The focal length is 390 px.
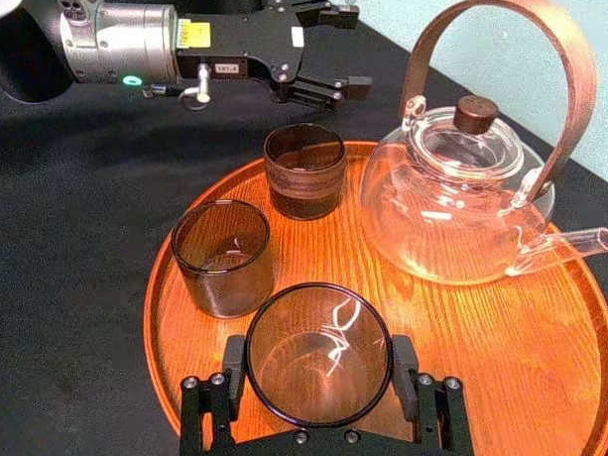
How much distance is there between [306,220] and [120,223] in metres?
0.171

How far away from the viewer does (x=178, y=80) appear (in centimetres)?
31.6

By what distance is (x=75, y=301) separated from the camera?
0.985 ft

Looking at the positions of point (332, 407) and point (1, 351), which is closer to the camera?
point (332, 407)

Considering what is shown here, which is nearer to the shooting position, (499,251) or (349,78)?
(499,251)

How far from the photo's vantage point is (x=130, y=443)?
0.758ft

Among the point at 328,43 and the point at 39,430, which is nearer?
the point at 39,430

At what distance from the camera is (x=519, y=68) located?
0.446 m

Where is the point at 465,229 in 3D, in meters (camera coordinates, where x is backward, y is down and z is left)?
(-0.262, 0.001, -0.109)

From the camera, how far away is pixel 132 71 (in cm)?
30.0

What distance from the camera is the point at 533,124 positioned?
17.79 inches

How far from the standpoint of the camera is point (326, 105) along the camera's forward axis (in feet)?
1.014

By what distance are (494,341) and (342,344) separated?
0.129 meters

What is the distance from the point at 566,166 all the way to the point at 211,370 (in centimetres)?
39.4

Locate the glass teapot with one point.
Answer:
(460,207)

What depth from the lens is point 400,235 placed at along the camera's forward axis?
0.945 ft

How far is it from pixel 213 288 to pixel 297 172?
117 millimetres

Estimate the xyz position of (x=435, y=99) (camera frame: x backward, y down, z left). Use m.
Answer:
(-0.496, -0.163, -0.168)
